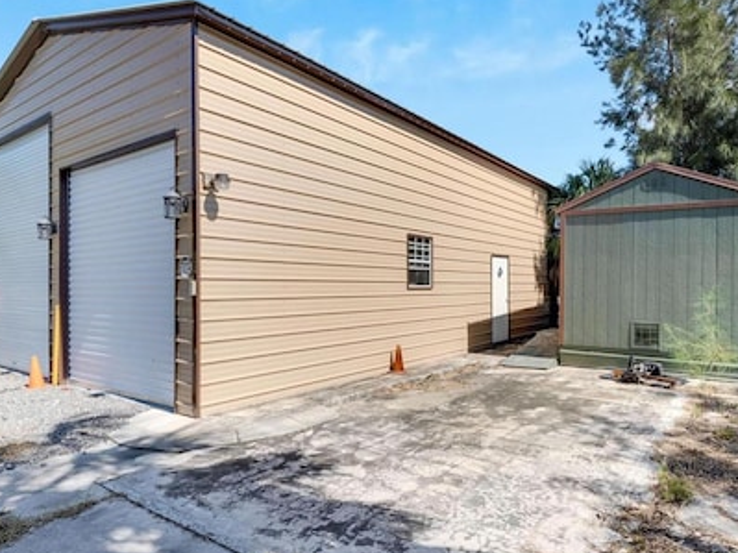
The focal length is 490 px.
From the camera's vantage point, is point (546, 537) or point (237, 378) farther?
point (237, 378)

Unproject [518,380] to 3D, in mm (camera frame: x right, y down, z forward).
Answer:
(2191, 1508, 6861)

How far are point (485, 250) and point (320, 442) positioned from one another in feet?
22.6

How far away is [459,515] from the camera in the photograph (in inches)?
111

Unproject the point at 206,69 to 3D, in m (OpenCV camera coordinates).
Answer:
(-1.66, -2.14, 5.37)

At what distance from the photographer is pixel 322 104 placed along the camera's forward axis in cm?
673

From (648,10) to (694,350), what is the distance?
30.7ft

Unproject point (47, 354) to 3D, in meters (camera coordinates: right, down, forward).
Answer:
(-4.68, 1.16, 7.67)

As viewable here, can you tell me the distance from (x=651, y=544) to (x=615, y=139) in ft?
40.5

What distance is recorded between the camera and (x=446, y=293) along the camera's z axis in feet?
30.1

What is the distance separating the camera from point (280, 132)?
6.13m

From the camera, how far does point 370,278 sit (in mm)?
7528

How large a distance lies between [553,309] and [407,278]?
6.55 metres

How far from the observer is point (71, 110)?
7.30 meters

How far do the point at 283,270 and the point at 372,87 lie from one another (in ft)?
10.4

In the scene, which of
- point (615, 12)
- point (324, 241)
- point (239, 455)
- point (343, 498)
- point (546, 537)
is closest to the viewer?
point (546, 537)

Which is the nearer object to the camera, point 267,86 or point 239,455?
point 239,455

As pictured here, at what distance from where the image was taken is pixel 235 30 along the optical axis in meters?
5.53

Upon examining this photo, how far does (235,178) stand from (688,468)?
16.6 feet

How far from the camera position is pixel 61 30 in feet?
23.8

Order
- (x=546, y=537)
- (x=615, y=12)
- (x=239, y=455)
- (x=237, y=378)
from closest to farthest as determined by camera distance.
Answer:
(x=546, y=537), (x=239, y=455), (x=237, y=378), (x=615, y=12)

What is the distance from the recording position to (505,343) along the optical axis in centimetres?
1092
